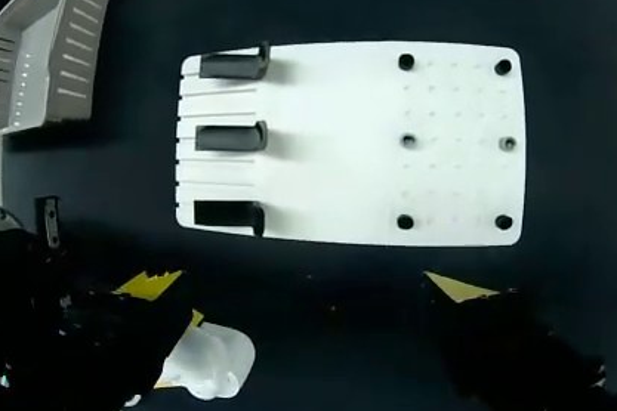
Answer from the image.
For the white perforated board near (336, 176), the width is 157 mm.
